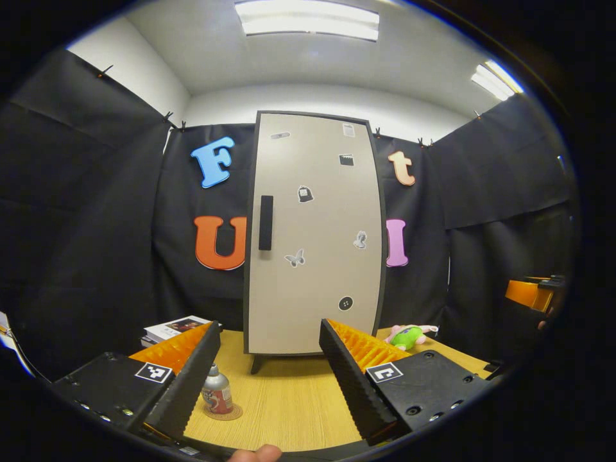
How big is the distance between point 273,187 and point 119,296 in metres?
0.893

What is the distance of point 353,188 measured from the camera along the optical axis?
1.833 feet

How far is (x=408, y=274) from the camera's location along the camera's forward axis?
102.9 centimetres

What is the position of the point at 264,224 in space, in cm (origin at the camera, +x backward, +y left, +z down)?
(-50.5, 11.0, -1.9)

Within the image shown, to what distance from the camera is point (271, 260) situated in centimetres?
50.9

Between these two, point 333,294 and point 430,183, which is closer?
point 333,294

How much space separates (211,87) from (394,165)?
201.8cm

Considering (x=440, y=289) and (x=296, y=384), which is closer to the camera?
(x=296, y=384)

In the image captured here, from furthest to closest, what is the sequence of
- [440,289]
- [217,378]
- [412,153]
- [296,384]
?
1. [412,153]
2. [440,289]
3. [296,384]
4. [217,378]

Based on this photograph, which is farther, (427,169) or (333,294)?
(427,169)

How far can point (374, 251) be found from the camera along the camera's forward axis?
0.553m

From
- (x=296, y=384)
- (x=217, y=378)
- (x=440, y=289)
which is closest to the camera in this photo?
(x=217, y=378)

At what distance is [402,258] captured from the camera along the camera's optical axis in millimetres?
1048

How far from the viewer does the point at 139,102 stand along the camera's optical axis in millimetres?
602

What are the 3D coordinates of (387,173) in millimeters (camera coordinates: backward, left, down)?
(-1128, -490, -385)

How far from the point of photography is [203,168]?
3.214ft

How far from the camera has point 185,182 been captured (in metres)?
0.945

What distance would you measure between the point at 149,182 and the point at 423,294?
1668mm

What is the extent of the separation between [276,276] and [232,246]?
0.483m

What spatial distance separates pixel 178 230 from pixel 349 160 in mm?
865

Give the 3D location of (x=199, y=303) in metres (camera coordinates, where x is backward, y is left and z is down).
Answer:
(-0.847, 0.521, 0.412)

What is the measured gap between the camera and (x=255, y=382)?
0.443 metres

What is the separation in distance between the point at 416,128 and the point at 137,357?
224.4cm
